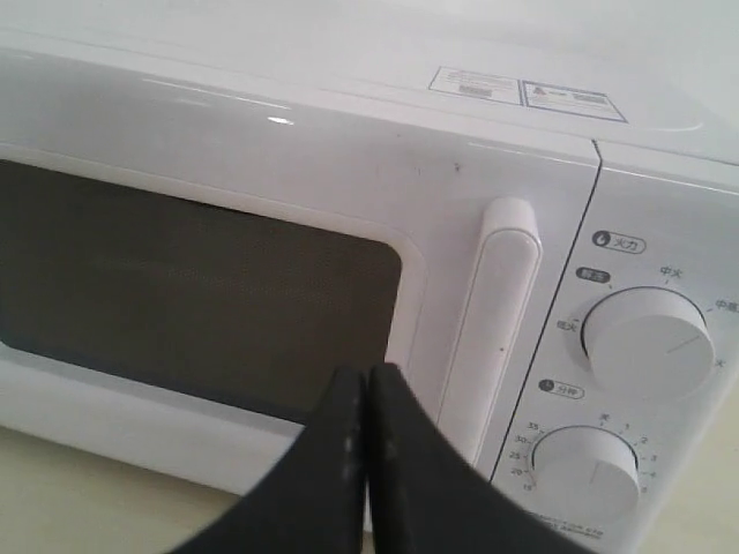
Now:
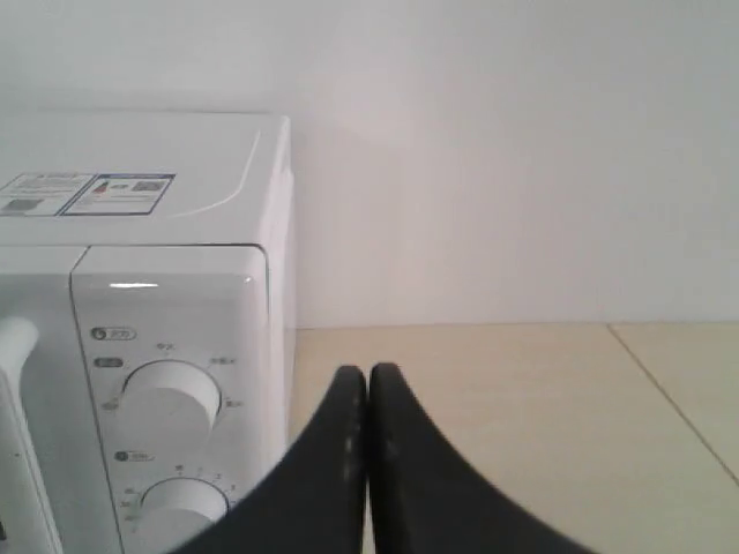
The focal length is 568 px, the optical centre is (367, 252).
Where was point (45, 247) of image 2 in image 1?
[545, 133]
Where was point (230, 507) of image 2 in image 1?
[639, 478]
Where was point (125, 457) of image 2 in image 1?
[550, 387]
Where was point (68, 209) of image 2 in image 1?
[529, 103]
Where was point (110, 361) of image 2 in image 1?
[595, 274]
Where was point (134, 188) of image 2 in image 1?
[576, 98]
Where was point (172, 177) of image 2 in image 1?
[604, 95]
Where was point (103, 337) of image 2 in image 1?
[604, 244]
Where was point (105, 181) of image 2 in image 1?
[536, 87]
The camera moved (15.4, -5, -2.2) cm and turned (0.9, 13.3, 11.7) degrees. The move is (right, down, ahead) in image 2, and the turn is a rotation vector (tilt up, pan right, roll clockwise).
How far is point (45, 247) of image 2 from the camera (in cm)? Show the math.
In image 1: (545, 133)
Lens distortion: small
With the camera's turn undone = (545, 133) rotated by (-0.9, -13.3, -11.7) degrees = (383, 128)
Parallax in x = 383 − 45 = 338 px
Pixels from centre = 383 − 367 = 16 px
Depth = (focal length × move right − pixels from centre × move ahead) / parallax = (568 × 15.4 − 16 × (-2.2)) / 338 = (8747.2 − (-35.2)) / 338 = 8782.4 / 338 = 26.0 cm
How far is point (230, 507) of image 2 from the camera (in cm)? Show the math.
In image 1: (639, 478)
Lens distortion: small
With the camera's turn undone = (639, 478) rotated by (-0.9, -13.3, -11.7) degrees = (529, 426)
Parallax in x = 529 − 230 = 299 px
Pixels from centre = 529 − 367 = 162 px
Depth = (focal length × move right − pixels from centre × move ahead) / parallax = (568 × 15.4 − 162 × (-2.2)) / 299 = (8747.2 − (-356.4)) / 299 = 9103.6 / 299 = 30.4 cm
